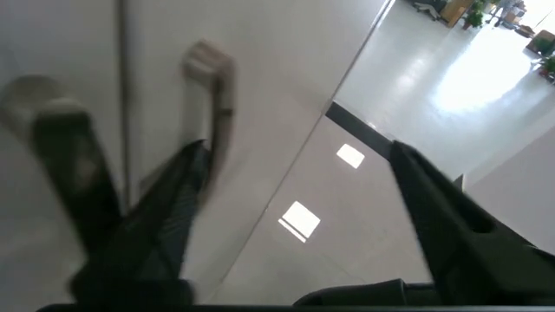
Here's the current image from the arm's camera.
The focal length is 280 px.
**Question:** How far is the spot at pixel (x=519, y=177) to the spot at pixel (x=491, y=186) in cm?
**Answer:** approx 9.8 centimetres

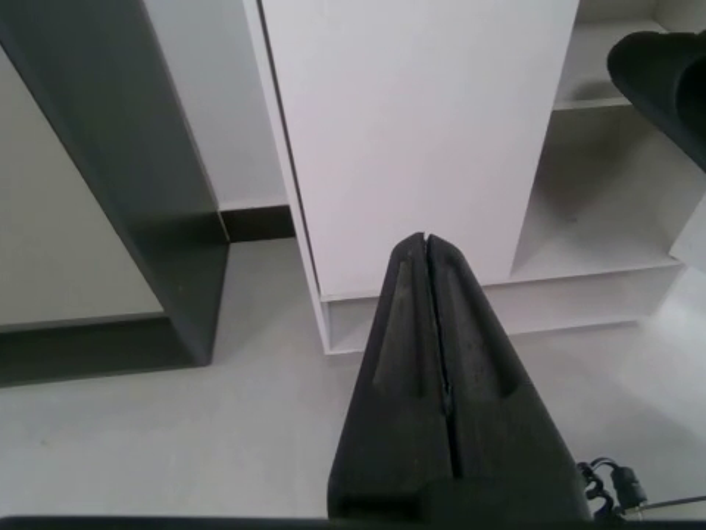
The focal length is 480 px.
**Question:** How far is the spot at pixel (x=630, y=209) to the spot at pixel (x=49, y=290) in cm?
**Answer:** approx 67.0 centimetres

